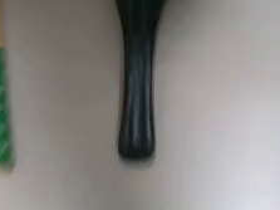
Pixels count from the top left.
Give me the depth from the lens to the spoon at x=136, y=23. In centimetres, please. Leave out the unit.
23.5

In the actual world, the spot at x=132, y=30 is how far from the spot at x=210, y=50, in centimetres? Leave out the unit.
4.9

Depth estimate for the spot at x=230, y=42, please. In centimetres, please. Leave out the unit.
25.0

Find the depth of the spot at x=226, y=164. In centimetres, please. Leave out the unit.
25.9

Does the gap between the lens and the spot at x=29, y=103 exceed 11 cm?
Yes

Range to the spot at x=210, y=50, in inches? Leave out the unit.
9.9

